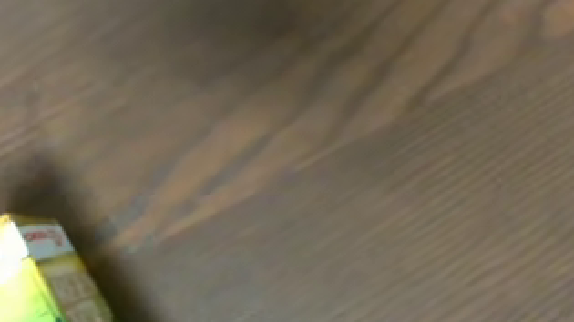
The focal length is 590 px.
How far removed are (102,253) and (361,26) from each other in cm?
17.7

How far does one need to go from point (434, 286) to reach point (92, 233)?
0.171 metres

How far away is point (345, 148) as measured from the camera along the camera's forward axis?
299 millimetres

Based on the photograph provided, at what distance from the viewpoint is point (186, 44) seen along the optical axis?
31.2 centimetres

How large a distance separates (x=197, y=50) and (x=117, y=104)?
5.1 cm

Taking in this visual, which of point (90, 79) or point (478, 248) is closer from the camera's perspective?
point (478, 248)

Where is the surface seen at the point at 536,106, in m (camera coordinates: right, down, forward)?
(0.125, -0.027, 0.301)

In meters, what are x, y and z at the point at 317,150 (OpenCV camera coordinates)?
(0.015, -0.005, 0.299)

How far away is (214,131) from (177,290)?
81 mm

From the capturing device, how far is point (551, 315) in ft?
0.927

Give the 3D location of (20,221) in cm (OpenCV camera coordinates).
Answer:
(-11.6, 2.6, 25.2)

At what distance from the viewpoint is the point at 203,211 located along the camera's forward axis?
29.6 centimetres

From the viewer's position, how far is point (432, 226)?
0.955 ft

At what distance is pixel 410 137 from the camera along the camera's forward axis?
299 millimetres

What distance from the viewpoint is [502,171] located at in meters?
0.295

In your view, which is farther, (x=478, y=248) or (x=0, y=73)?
(x=0, y=73)

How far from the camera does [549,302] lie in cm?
28.4

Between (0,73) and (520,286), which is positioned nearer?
(520,286)

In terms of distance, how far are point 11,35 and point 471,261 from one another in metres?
0.267

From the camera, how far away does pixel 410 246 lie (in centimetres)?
29.0

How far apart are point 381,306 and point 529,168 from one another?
100 mm
